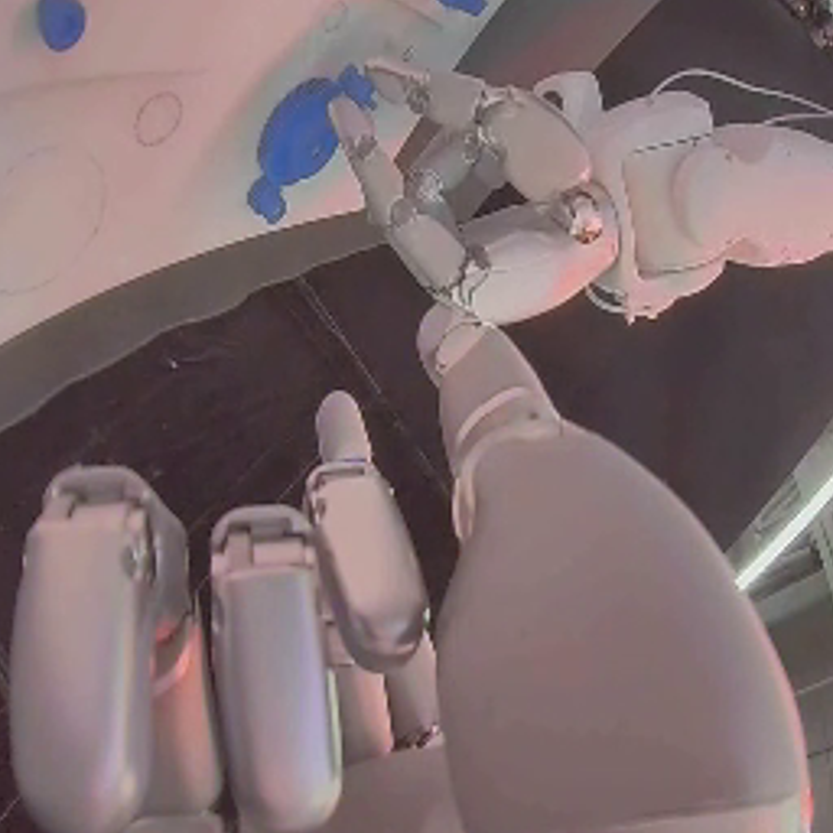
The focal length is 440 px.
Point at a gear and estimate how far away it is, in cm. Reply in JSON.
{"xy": [297, 138], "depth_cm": 21.5}
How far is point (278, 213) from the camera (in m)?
0.247
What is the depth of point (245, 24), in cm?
13.8
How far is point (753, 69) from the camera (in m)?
0.494
